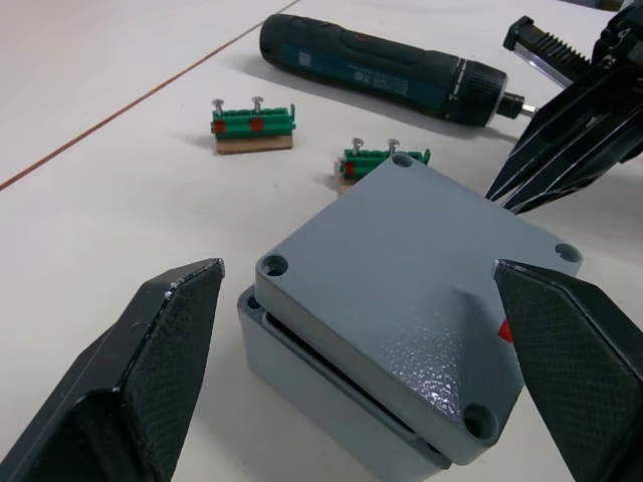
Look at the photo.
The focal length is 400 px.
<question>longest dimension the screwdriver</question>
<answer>Maybe 17.0cm.</answer>
